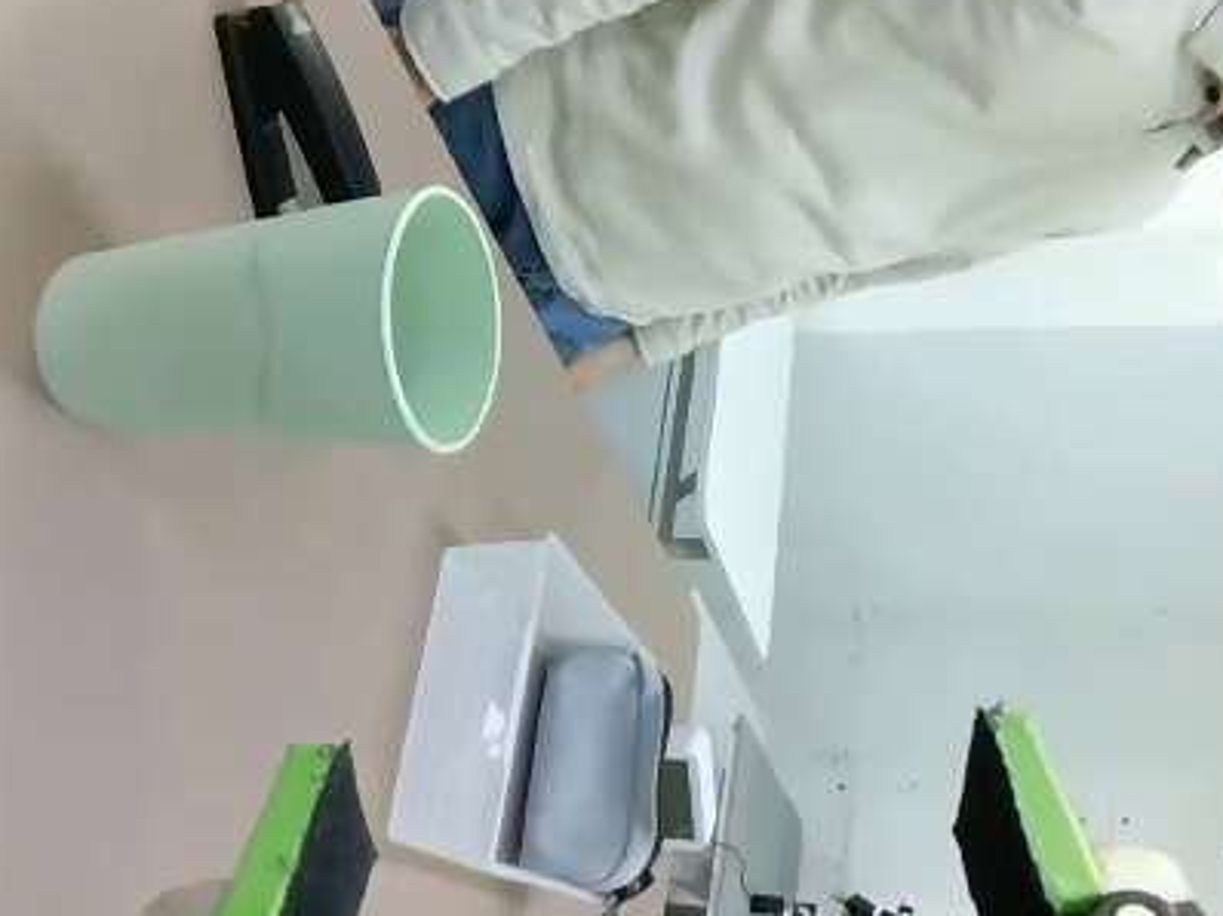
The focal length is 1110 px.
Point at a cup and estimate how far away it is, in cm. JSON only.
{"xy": [271, 321], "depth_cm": 33.3}
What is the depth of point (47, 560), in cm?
38.8
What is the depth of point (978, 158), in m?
0.812
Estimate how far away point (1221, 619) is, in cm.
371.7
